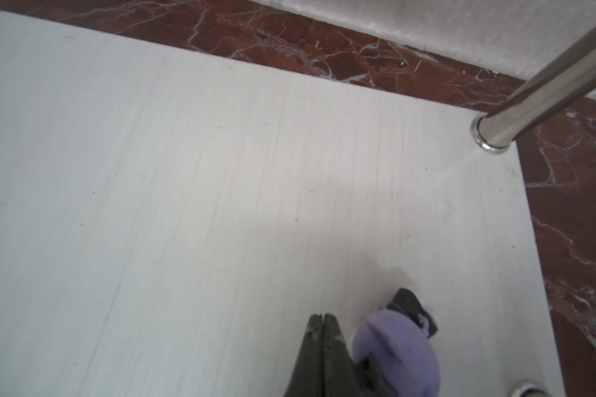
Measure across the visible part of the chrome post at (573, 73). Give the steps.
True size ≈ 2.3 cm
Opposite edges: (559, 56), (588, 92)
Size in pixels = √((588 - 559)² + (92 - 56)²) = 46 px
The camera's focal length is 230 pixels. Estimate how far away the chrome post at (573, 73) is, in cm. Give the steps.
Depth = focal length × true size / size in pixels = 230 × 2.3 / 46 = 11.5 cm
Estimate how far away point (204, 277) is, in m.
0.117
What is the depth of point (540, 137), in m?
0.268
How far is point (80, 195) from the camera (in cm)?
12.3
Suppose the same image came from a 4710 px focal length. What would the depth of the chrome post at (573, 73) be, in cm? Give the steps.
Depth = focal length × true size / size in pixels = 4710 × 2.3 / 46 = 235.5 cm
